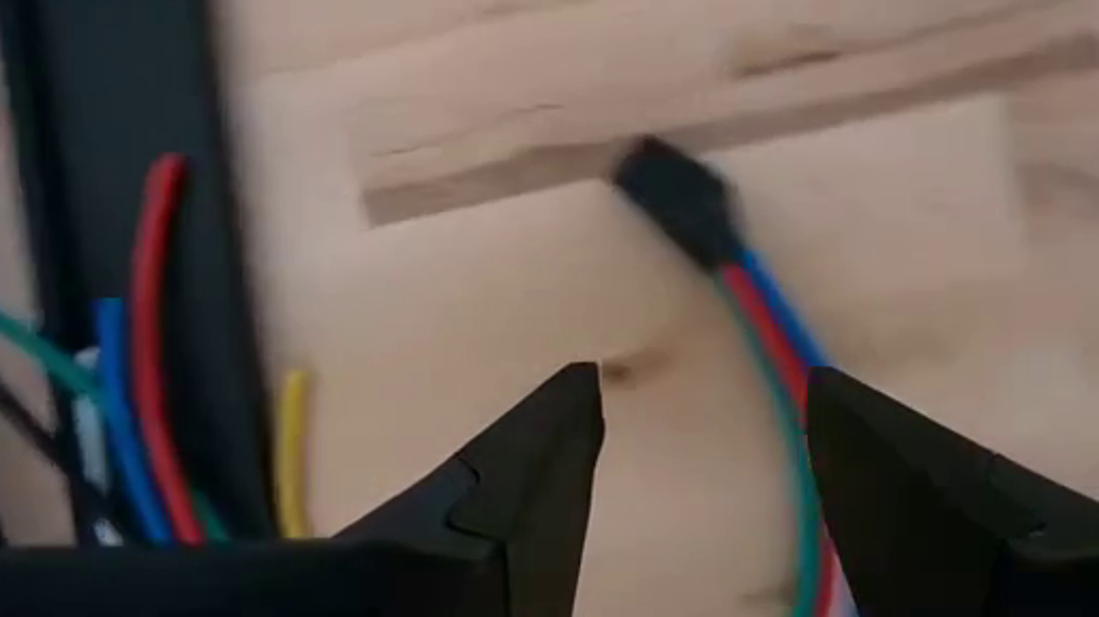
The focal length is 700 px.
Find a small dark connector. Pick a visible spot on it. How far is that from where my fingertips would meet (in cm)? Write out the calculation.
Where the fingertips would meet: pixel (706, 400), depth ≈ 11.0 cm
Small dark connector: pixel (667, 183), depth ≈ 17.9 cm
Forward = object depth - fingertip depth = 17.9 - 11.0 = 6.9 cm
Right of the fingertips ≈ -0.4 cm
Down from the fingertips ≈ -4.4 cm
Straight-line distance = sqrt(forward^2 + right^2 + down^2) = sqrt(6.9^2 + (-0.4)^2 + (-4.4)^2) = 8.2 cm
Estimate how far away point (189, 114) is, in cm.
17.7
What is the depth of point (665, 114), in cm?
18.1
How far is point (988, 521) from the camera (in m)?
0.060
